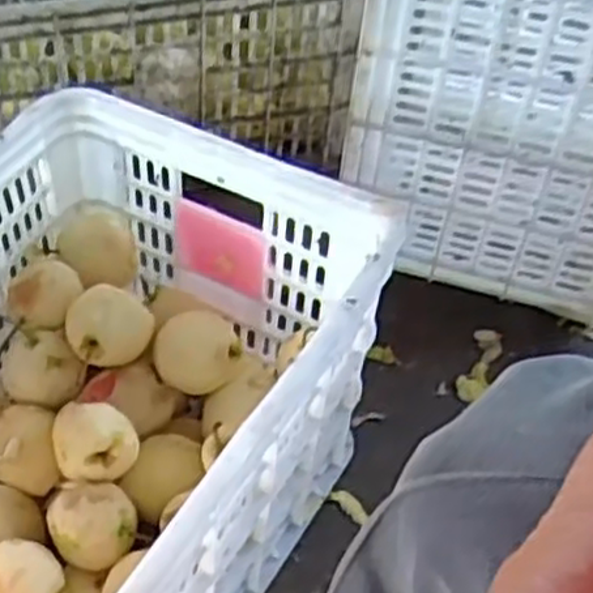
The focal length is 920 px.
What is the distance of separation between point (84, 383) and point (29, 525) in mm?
139

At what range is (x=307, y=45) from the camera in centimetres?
115.8

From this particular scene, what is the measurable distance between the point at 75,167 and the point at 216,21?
12.32 inches

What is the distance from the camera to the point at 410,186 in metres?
1.011

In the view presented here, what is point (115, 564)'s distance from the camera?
73.6cm

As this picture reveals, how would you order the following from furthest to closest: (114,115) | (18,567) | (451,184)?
(451,184)
(114,115)
(18,567)

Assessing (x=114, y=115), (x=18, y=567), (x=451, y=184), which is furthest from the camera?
(x=451, y=184)

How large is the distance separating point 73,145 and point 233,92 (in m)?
0.343

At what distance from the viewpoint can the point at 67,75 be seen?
1104mm

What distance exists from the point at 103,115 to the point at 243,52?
30.7 centimetres

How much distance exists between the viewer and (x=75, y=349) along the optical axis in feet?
2.698

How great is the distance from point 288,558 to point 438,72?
0.480 metres

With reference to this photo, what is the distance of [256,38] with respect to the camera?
44.26 inches

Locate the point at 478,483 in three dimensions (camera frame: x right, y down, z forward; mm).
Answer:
(76, 80, 399)

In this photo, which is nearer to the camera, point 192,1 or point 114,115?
point 114,115

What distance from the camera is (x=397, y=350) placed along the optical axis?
1.034 metres

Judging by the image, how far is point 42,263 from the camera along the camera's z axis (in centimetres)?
86.2

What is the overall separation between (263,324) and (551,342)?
361 millimetres

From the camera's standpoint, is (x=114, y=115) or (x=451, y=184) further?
(x=451, y=184)

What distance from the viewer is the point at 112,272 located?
916 mm

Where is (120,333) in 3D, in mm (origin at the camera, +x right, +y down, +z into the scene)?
(-155, 33, 800)

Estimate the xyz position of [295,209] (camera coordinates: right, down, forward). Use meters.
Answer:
(-0.002, -0.072, 0.792)
